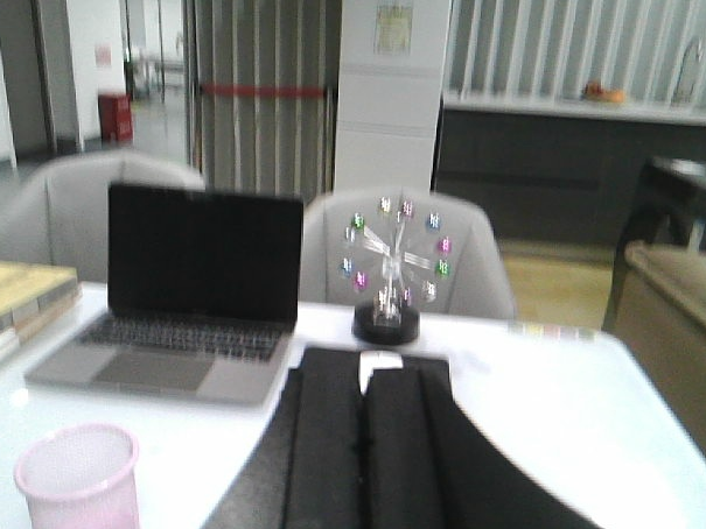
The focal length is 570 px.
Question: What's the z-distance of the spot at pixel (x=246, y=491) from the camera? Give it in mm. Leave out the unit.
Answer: 79

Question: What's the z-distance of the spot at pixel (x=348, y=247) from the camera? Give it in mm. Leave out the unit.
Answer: 1121

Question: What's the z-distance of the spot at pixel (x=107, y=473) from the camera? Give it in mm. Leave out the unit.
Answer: 512

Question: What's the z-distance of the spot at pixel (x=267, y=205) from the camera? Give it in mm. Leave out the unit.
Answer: 855

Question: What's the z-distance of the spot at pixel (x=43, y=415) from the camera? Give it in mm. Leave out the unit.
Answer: 669

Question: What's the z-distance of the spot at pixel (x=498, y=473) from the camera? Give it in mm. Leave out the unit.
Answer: 81

